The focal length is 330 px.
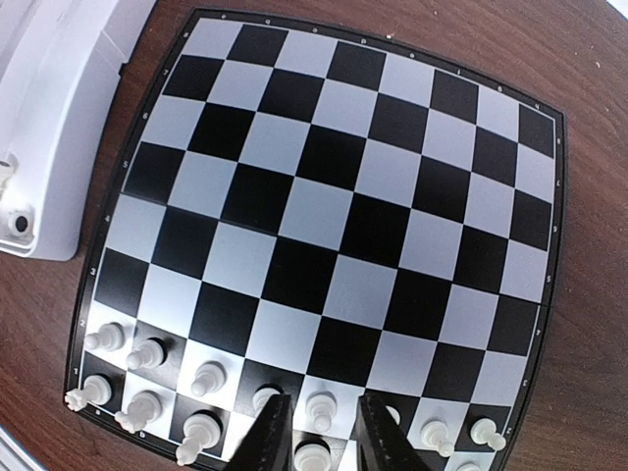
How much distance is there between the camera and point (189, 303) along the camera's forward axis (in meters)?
0.160

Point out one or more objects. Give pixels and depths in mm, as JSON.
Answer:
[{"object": "board", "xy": [373, 129], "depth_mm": 176}, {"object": "white pawn", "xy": [321, 410], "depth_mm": 154}]

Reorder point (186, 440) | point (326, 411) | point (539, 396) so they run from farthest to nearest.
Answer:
point (539, 396) → point (326, 411) → point (186, 440)

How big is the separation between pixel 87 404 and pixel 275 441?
0.161 metres

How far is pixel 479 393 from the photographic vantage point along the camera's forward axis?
15.8cm

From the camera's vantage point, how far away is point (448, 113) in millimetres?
180

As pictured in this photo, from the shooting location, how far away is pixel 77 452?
156mm

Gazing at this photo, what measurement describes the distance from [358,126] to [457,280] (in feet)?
0.326

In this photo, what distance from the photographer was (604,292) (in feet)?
0.610

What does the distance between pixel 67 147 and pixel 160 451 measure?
0.184 meters

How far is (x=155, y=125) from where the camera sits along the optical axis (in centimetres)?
17.3

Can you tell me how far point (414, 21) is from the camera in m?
0.209

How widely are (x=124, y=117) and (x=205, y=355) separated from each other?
0.163m

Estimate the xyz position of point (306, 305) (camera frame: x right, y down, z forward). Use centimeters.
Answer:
(-0.6, 3.6, 16.2)

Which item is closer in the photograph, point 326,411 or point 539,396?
point 326,411

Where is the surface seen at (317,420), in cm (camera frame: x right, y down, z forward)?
(-0.1, 9.6, 15.1)

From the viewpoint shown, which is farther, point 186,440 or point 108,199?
point 108,199

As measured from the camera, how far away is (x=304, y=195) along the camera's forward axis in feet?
0.557
